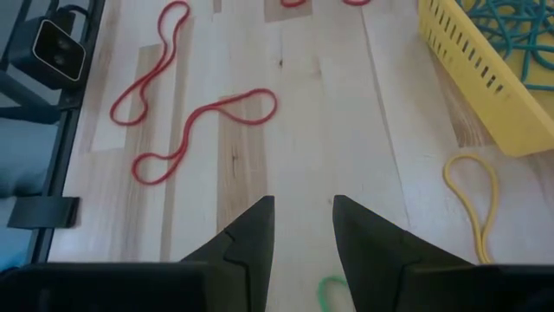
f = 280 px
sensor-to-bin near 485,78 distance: 16.8 cm.
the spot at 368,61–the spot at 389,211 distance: 12.5 cm.
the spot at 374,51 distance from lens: 23.6 cm.
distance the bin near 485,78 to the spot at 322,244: 14.4 cm.
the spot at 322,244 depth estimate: 19.0 cm.
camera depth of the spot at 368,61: 23.3 cm.
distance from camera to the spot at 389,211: 19.0 cm.
